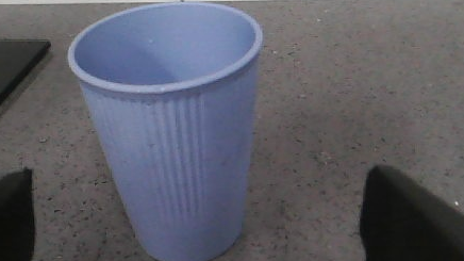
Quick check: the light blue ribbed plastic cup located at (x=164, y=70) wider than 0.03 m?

Yes.

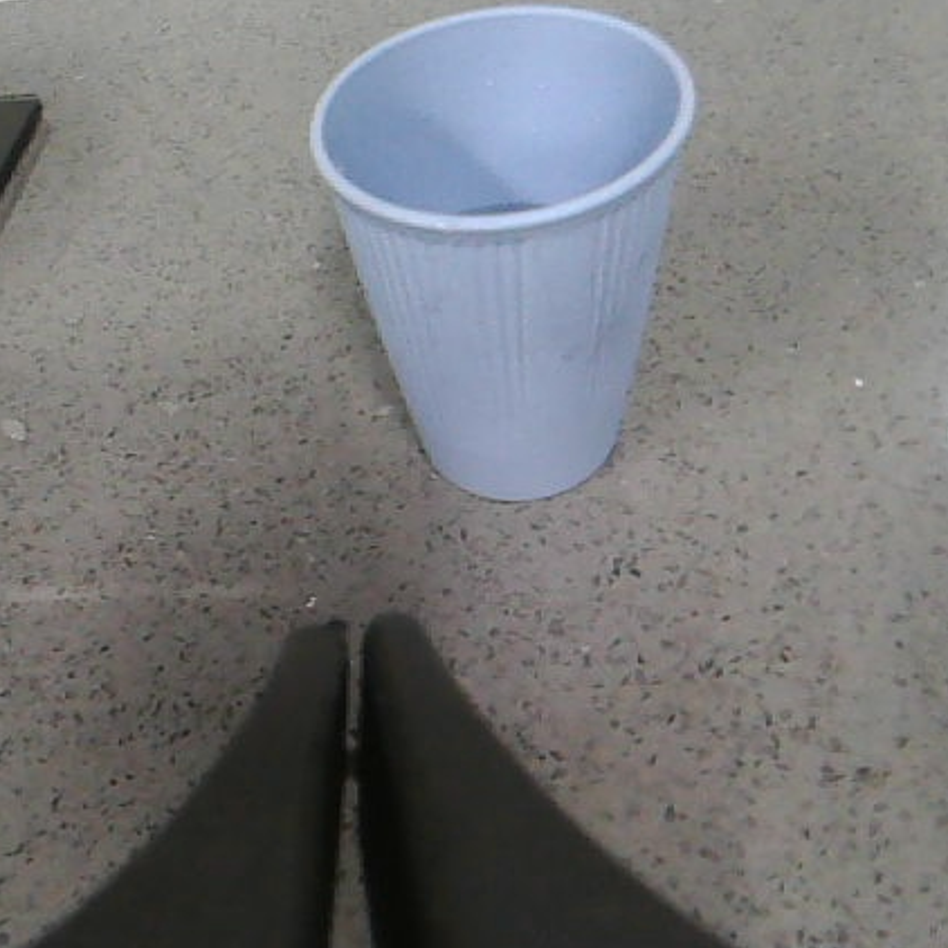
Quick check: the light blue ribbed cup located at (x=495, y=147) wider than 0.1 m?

No.

